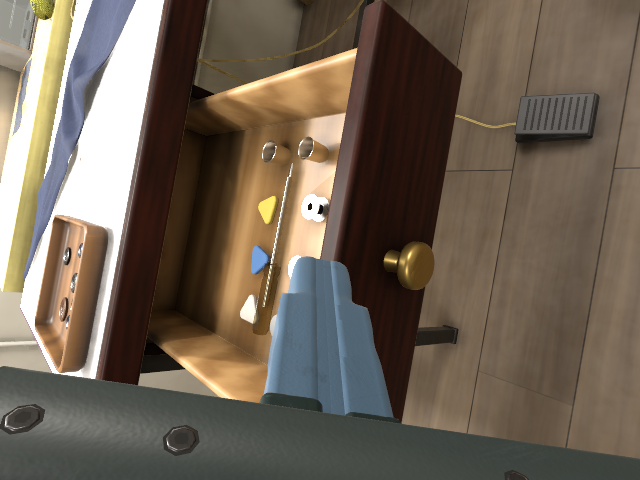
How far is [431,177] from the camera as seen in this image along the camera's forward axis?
0.242 metres

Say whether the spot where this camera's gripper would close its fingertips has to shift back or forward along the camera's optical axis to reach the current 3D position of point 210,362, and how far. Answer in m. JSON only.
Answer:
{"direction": "forward", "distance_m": 0.167}

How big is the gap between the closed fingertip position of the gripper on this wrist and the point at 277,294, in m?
0.194

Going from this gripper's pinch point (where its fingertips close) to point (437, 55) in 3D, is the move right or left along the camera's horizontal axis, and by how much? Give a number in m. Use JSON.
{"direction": "right", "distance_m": 0.071}

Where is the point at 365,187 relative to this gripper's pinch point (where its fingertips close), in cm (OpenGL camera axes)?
(2.4, 4.3, -4.9)

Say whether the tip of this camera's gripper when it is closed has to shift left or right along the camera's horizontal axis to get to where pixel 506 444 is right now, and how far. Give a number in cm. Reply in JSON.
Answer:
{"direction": "right", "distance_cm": 3.2}

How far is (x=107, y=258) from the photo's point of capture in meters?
0.341

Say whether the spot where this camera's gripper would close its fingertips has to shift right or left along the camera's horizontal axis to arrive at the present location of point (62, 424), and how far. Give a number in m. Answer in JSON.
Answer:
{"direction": "left", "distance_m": 0.033}

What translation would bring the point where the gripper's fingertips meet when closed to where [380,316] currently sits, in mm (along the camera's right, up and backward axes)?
(36, -28, -70)

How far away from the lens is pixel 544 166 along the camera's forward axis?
80.4 cm

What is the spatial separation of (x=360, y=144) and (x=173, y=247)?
1.122 feet

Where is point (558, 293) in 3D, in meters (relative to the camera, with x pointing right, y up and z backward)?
(0.463, -0.104, -0.756)

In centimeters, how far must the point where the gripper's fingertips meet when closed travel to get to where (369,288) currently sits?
6.8

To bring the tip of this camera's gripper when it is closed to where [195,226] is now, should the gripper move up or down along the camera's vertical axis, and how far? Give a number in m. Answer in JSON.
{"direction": "up", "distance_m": 0.032}

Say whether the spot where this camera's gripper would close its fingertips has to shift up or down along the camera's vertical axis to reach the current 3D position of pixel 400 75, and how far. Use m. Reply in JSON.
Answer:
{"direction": "up", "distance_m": 0.105}

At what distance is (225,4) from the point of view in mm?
1281

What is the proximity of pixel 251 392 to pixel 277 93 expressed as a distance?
0.220 meters

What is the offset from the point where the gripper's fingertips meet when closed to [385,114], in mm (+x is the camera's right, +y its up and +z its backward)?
(35, 82, -53)

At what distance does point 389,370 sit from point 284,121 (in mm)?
240

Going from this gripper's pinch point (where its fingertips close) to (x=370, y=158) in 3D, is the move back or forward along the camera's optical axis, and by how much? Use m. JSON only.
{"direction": "forward", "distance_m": 0.049}
